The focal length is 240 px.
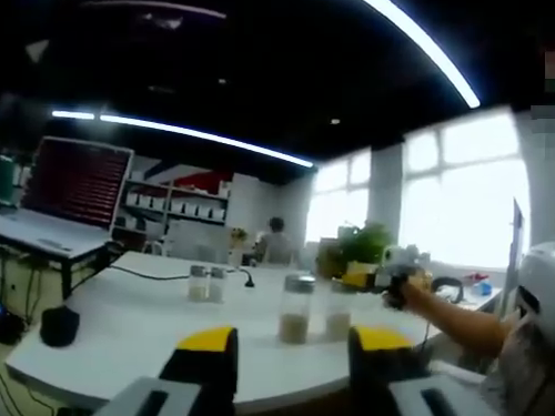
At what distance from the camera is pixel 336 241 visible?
1.30 metres

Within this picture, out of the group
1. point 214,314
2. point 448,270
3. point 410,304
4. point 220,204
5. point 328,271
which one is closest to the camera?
point 410,304

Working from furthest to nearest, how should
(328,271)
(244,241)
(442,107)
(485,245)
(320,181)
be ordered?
(320,181) > (244,241) > (442,107) > (485,245) > (328,271)

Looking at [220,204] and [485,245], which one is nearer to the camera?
[485,245]

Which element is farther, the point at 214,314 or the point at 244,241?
the point at 244,241

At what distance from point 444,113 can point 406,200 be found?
4.381 feet

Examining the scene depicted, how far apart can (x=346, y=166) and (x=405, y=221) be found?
171.1 centimetres

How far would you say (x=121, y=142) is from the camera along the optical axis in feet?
14.45

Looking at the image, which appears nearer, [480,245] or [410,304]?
[410,304]

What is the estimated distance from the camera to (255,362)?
0.917ft

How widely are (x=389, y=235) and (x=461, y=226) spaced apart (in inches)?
63.61

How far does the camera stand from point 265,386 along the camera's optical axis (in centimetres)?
21.9

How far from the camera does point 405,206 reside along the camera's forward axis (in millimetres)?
2764

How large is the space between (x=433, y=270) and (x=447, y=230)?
49.7 cm

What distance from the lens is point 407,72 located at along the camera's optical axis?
6.581 ft

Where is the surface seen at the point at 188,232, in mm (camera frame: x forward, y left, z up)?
(1708, 699, -180)

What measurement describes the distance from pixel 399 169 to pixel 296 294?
3.16 m

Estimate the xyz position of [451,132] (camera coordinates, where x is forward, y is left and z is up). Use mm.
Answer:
(2204, -2149, 1013)

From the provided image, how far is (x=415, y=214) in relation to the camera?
2594 mm

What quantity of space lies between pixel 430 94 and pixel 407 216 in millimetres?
1660

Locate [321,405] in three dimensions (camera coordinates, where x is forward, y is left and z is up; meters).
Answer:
(0.216, -0.052, -0.256)

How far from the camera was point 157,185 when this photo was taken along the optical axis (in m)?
4.84

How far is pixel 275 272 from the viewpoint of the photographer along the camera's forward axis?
4.402ft
